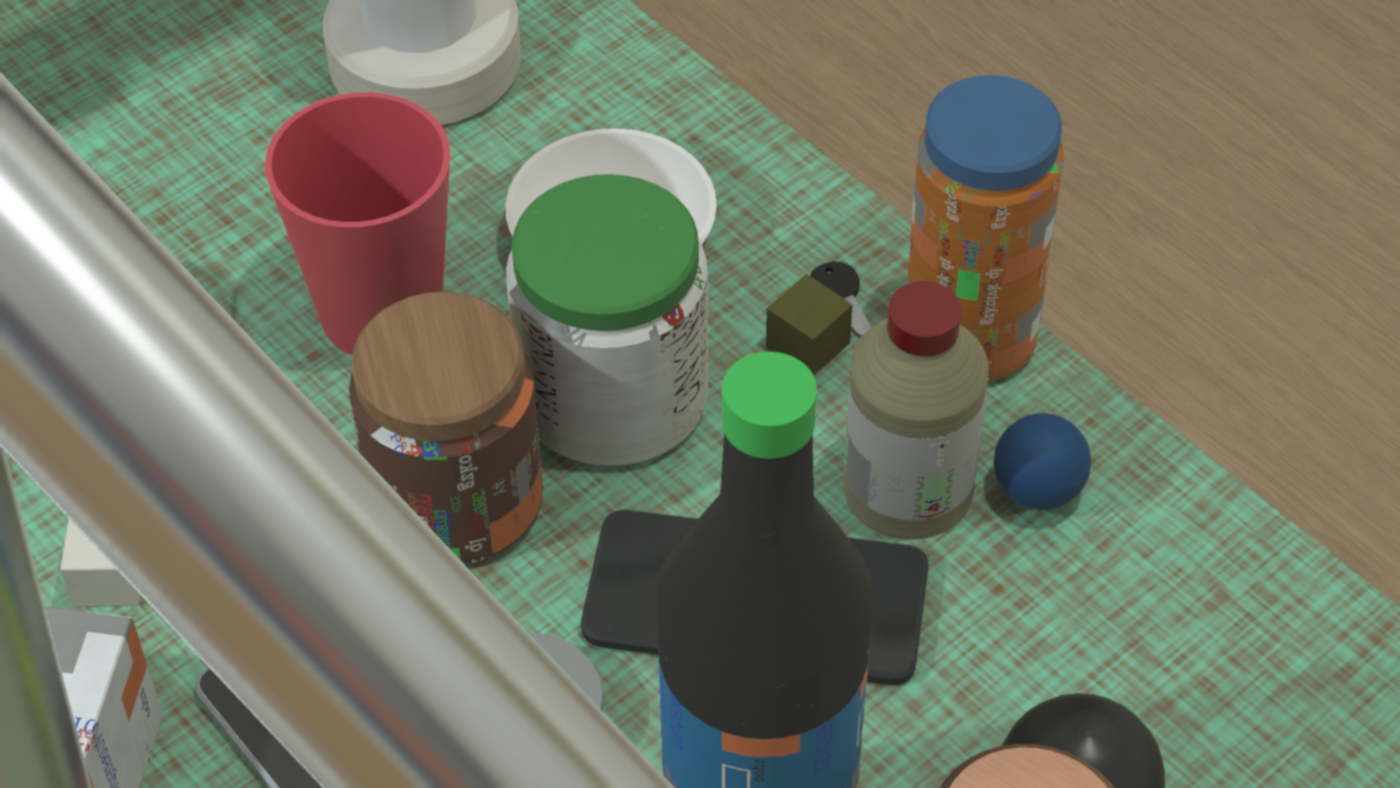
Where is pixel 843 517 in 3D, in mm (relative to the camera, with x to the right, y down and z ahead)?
(64, 55, 1189)

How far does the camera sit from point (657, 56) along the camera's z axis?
4.495ft

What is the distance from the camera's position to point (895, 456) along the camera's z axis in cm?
113.7

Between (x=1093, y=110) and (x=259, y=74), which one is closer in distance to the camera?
(x=259, y=74)

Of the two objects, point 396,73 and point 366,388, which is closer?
point 366,388

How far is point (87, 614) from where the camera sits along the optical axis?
3.508ft

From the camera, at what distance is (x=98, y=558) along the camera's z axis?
1143mm

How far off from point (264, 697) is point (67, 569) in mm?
616

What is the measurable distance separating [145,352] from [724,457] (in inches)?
13.83

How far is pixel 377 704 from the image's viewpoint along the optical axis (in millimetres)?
542

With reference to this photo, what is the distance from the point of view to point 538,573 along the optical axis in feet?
3.844

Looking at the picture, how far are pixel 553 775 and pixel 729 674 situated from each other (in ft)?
1.229

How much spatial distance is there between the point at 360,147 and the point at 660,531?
0.745 ft

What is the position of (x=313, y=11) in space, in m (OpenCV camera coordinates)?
(-0.201, -0.199, 1.392)

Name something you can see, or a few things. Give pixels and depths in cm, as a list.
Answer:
- bottle (915,416): 111.4 cm
- key (844,288): 126.7 cm

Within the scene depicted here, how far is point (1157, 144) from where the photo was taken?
253.2 cm

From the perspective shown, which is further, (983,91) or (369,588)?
(983,91)

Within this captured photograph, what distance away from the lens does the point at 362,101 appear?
1207mm
